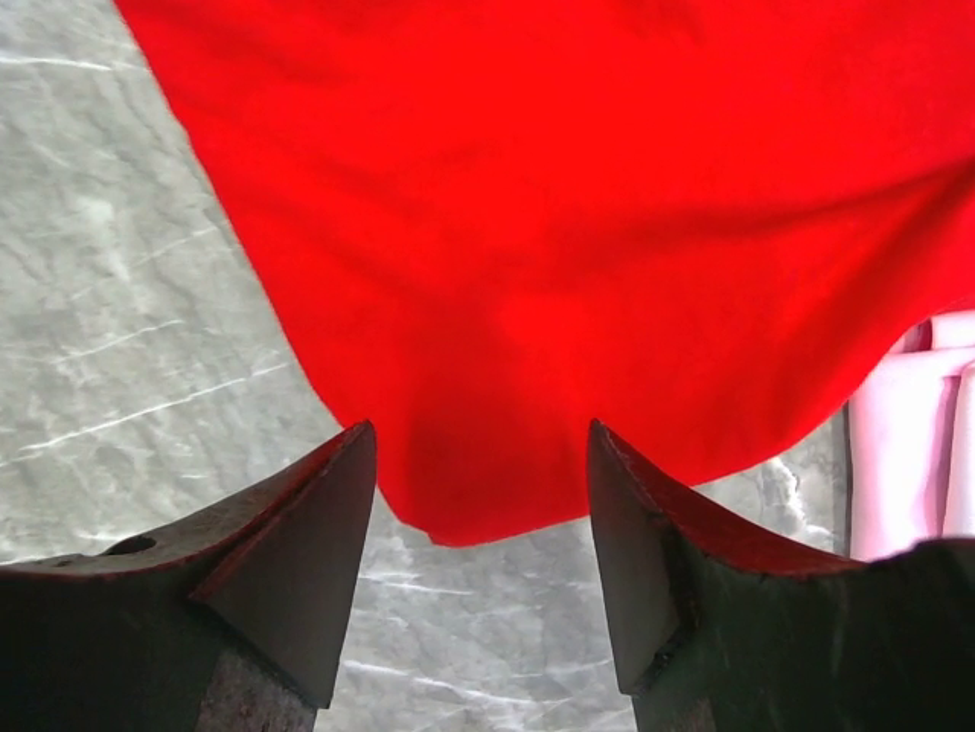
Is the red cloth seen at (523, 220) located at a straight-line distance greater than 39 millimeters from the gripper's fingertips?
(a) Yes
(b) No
a
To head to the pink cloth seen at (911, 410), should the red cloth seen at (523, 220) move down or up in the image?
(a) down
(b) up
a
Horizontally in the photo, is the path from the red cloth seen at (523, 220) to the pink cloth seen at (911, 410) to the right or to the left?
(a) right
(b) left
a
